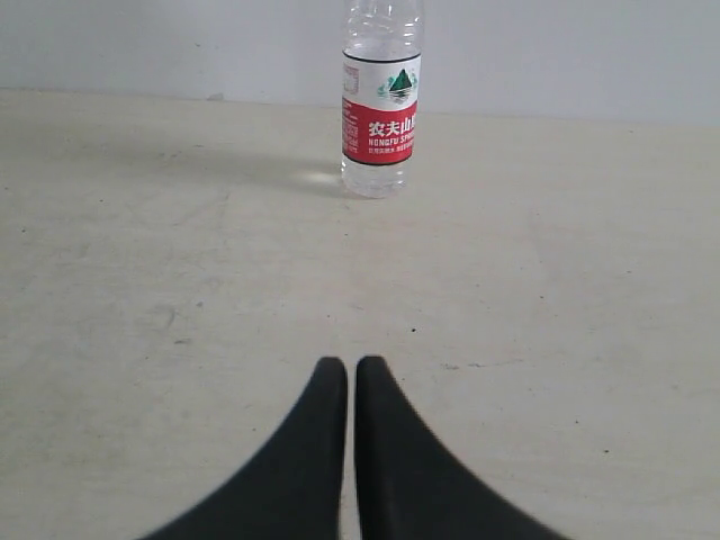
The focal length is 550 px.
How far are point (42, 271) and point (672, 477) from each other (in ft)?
1.406

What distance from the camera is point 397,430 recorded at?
0.085 meters

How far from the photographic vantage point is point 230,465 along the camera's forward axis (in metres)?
0.291

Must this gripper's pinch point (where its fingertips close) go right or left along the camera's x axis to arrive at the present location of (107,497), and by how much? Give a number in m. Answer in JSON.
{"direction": "left", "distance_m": 0.123}

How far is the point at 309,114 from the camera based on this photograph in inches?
25.96

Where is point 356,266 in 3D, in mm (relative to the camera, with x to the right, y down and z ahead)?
(-2, 14, 428)

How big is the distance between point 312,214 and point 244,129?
18.9cm

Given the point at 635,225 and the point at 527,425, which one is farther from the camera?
the point at 635,225

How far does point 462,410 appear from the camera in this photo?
1.054 ft

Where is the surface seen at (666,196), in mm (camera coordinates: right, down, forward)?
(286, -47, 519)

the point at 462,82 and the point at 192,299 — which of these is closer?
the point at 192,299

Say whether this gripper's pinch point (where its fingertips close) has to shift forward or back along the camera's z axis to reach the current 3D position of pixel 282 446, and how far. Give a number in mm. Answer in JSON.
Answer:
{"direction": "back", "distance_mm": 39}

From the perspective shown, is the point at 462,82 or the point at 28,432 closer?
the point at 28,432

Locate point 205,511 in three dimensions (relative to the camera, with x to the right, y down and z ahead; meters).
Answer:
(-0.018, 0.030, 0.065)

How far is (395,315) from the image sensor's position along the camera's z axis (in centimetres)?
38.4

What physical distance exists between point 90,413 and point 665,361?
0.348 m

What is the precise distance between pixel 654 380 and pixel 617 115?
0.399m

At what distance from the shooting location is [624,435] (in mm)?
309

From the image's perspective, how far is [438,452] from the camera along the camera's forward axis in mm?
80

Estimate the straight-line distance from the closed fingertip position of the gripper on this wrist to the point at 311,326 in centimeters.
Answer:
25.6

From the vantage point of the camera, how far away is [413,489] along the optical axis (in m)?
0.069

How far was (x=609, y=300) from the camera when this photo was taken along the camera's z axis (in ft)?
1.313

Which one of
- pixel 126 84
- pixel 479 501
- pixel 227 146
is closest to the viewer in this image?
pixel 479 501

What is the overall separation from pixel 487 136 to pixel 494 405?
370 mm

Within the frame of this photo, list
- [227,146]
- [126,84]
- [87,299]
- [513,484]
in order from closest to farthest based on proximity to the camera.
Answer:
1. [513,484]
2. [87,299]
3. [227,146]
4. [126,84]

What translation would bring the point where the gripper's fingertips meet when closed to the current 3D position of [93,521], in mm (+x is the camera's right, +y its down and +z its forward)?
(-125, 99, 146)

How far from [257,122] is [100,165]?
176 mm
